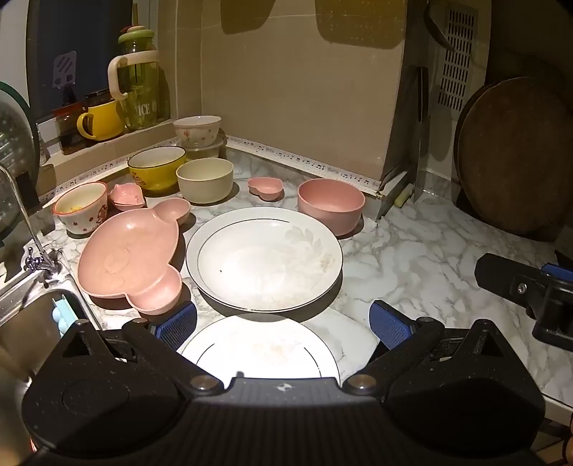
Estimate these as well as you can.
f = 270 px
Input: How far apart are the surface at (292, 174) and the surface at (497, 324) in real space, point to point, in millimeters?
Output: 472 mm
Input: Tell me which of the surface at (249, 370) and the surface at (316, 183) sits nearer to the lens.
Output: the surface at (249, 370)
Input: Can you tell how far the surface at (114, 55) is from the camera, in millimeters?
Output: 403 mm
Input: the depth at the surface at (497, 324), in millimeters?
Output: 290 mm
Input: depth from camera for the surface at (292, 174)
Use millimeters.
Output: 542 mm
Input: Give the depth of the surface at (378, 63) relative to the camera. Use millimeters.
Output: 343 mm
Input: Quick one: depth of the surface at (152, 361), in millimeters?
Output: 64 mm
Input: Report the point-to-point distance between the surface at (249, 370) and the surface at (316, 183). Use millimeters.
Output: 338 mm
